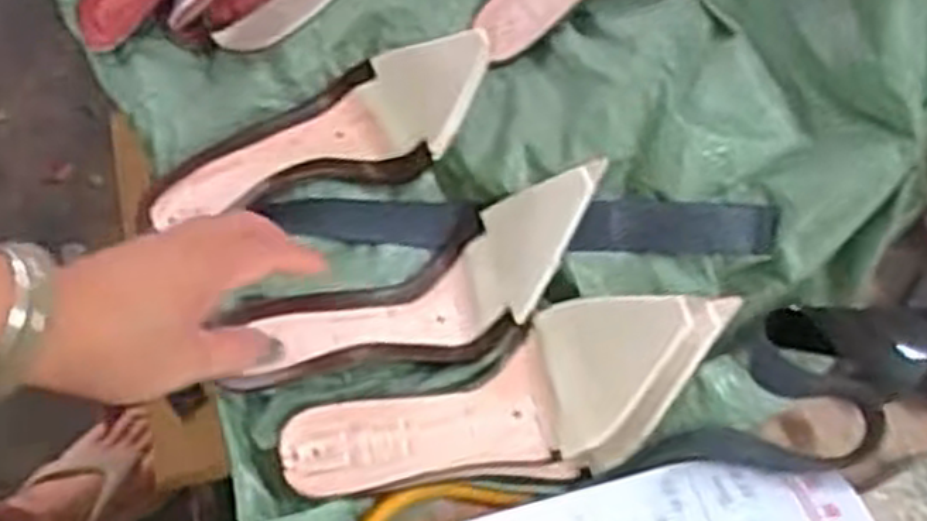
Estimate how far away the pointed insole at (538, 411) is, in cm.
55.9
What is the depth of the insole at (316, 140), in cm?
62.0
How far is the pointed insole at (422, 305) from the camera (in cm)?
58.7
